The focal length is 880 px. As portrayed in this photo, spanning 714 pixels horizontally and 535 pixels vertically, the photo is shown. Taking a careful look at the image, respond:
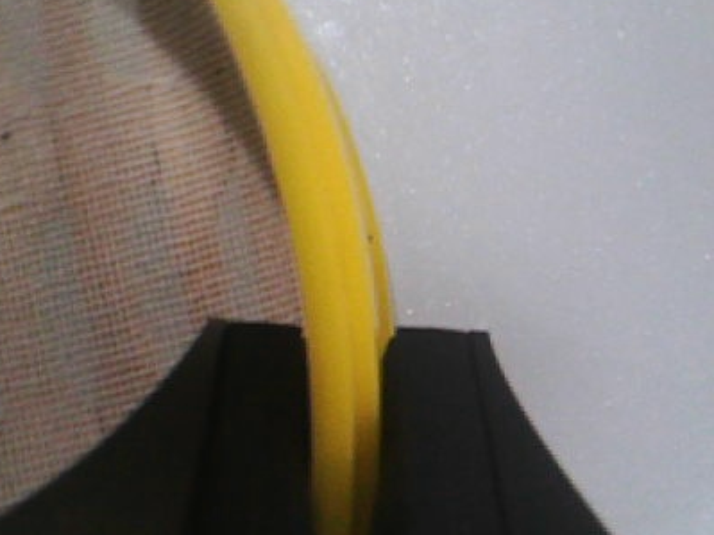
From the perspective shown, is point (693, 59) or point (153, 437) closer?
point (153, 437)

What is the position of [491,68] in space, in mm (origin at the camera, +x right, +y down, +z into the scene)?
(27, -39, 171)

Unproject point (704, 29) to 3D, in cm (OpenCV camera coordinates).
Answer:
(6.8, -4.6, 16.9)

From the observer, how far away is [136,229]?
0.150 meters

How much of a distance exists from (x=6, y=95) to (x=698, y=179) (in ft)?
0.422

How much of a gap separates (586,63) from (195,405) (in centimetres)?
11.3

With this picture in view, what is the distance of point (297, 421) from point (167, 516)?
21mm

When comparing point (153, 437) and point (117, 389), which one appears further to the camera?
point (117, 389)

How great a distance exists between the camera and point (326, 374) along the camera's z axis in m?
0.095

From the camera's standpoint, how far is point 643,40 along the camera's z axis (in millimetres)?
170

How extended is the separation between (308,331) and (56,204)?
0.074m

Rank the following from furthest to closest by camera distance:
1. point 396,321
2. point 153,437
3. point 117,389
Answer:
point 396,321, point 117,389, point 153,437

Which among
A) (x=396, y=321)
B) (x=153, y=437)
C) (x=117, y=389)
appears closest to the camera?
(x=153, y=437)

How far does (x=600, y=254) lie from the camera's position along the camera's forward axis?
169mm

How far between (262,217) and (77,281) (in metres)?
0.034

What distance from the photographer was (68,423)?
0.150 metres

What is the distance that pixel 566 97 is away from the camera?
0.170m

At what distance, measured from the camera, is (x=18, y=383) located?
151mm

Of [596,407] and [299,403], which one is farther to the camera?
[596,407]

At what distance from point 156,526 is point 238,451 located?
0.015m

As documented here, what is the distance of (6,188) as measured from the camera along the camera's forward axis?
0.152m

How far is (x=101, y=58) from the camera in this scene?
15.1 centimetres

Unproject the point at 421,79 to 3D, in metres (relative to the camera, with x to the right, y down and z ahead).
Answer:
(0.013, -0.037, 0.172)
